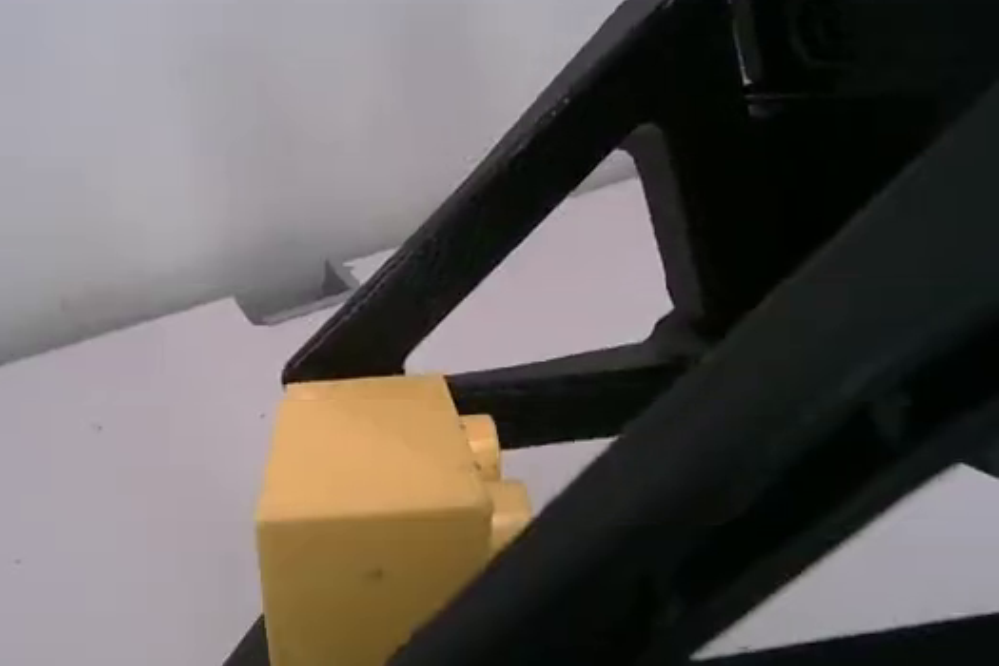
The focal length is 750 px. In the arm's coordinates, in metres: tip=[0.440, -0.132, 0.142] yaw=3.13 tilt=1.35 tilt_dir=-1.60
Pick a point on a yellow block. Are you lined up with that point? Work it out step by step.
Yellow block: pixel (373, 588)
Where the gripper would land if it went straight down: (410, 615)
Gap right in the image ≈ -0.005 m
Gap up in the image ≈ -0.014 m, ignoring height (the point only appears above the landing spot because of the viewpoint)
Image right, in the arm's axes = (cos(yaw), sin(yaw)) = (cos(3.13), sin(3.13)) = (-1.000, 0.012)
Image up, in the arm's axes = (-sin(yaw), cos(yaw)) = (-0.012, -1.000)
Move = gap right · image right + gap up · image up = -0.005 · (-1.000, 0.012) + (-0.014) · (-0.012, -1.000) = (0.005, 0.014) m
Goal = tip + move = (0.440, -0.132) + (0.005, 0.014) = (0.445, -0.118) m
Distance to move = √(0.005² + 0.014²) = 0.015 m
Lined up (within 0.02 m)? 0.015 < 0.02, so yes
